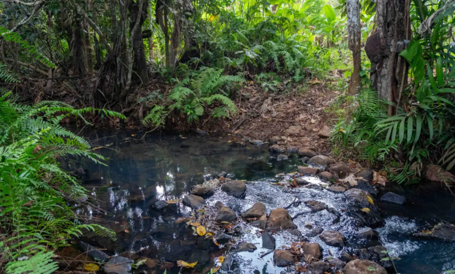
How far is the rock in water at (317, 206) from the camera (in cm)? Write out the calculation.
Endpoints: (306, 205), (327, 205)
Real size ≈ 23.8 cm
Size in the image = 327 − 306 = 21 px
Focal length ≈ 280 px
Distance from the camera = focal length × real size / size in the image = 280 × 23.8 / 21 = 317.3 cm
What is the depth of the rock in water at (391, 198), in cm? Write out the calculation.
Endpoints: (382, 195), (406, 200)
Real size ≈ 28.7 cm
Size in the image = √((406 − 382)² + (200 − 195)²) = 25 px
Distance from the camera = focal length × real size / size in the image = 280 × 28.7 / 25 = 321.4 cm
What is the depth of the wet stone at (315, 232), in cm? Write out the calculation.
Endpoints: (306, 236), (322, 227)
Real size ≈ 17.2 cm
Size in the image = √((322 − 306)² + (236 − 227)²) = 18 px
Distance from the camera = focal length × real size / size in the image = 280 × 17.2 / 18 = 267.6 cm
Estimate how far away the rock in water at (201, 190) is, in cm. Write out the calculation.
Endpoints: (190, 190), (214, 192)
Real size ≈ 29.9 cm
Size in the image = √((214 − 190)² + (192 − 190)²) = 24 px
Distance from the camera = focal length × real size / size in the image = 280 × 29.9 / 24 = 348.8 cm
